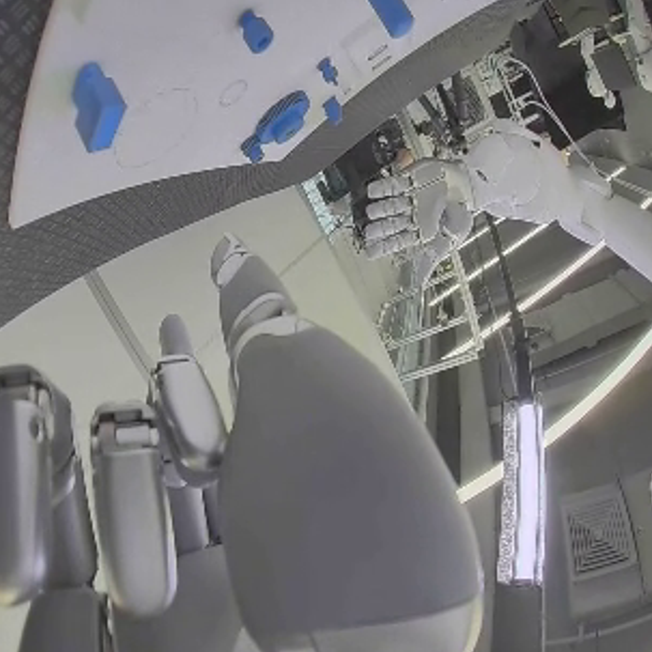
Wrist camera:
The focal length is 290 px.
Looking through the camera, the point at (31, 119) is about 7.0 cm away.
The distance from the camera to the point at (435, 244) is 39.2 cm.
The z-distance from the camera to the point at (216, 57) is 14.1 cm.
From the lens, the point at (276, 97) is about 25.0 cm away.
A straight line from the point at (276, 97) to the point at (227, 171) would be 13.5 cm long.
Of the point at (227, 171) and the point at (308, 57), the shallower in depth is the point at (308, 57).
Measured from the camera, the point at (300, 267) is 152.8 cm away.
